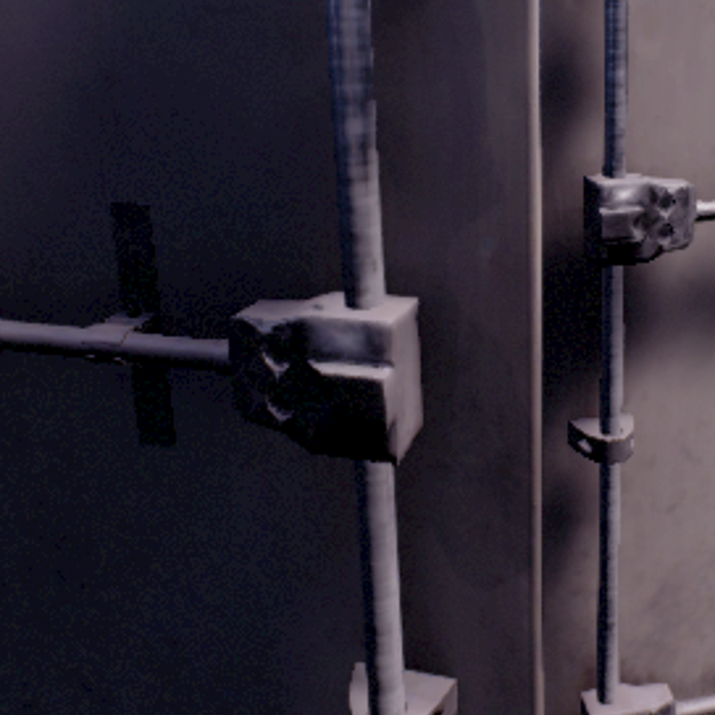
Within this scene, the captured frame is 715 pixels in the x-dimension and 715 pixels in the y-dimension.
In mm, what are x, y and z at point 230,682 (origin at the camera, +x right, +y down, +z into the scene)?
(-149, 407, 1235)

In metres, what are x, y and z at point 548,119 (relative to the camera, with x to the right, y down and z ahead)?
(0.34, -0.42, 1.41)

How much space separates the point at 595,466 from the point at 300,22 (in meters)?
1.14

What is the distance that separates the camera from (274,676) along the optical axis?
3.94ft

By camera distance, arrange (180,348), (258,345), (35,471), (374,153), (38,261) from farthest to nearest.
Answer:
1. (35,471)
2. (38,261)
3. (180,348)
4. (258,345)
5. (374,153)

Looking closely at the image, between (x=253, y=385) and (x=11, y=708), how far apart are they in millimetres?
773

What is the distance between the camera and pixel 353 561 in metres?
1.08

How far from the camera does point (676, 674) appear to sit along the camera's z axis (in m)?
1.89

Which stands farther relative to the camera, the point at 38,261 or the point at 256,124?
the point at 38,261

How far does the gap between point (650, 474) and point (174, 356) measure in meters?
1.10

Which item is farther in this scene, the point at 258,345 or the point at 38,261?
the point at 38,261

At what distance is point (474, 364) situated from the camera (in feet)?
2.99

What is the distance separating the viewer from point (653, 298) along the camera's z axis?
1.55m

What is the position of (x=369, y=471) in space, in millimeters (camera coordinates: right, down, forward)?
(20, 112, 920)

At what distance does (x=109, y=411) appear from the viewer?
1144mm

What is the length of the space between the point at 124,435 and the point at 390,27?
619 mm

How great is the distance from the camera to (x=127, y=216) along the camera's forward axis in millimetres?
1019

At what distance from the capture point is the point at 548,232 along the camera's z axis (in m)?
1.49

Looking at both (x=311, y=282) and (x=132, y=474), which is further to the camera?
(x=132, y=474)

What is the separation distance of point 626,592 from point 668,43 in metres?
1.13

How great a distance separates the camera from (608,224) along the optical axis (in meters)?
1.35

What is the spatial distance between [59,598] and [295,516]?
16.0 inches

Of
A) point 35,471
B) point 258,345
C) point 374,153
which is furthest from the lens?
point 35,471
